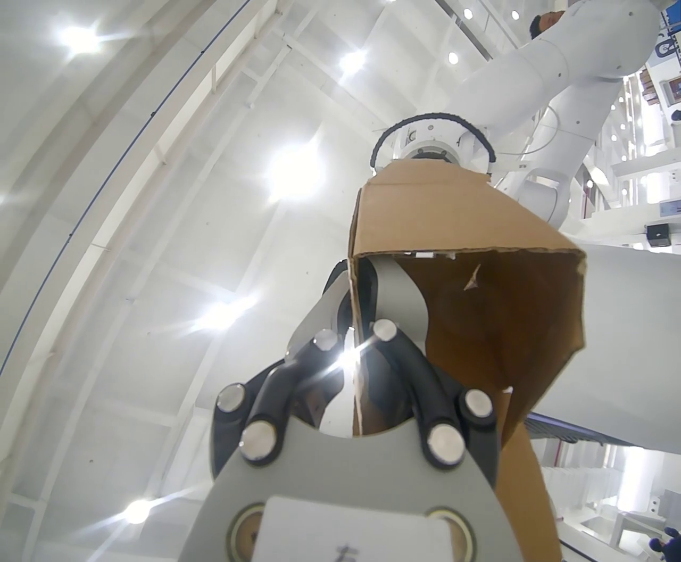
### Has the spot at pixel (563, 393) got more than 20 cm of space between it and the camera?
Yes

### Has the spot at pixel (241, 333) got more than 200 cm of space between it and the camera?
Yes

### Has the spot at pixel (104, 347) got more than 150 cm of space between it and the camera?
Yes

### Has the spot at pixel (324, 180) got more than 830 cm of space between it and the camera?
No

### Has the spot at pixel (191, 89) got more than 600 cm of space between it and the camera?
No

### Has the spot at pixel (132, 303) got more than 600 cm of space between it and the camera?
No

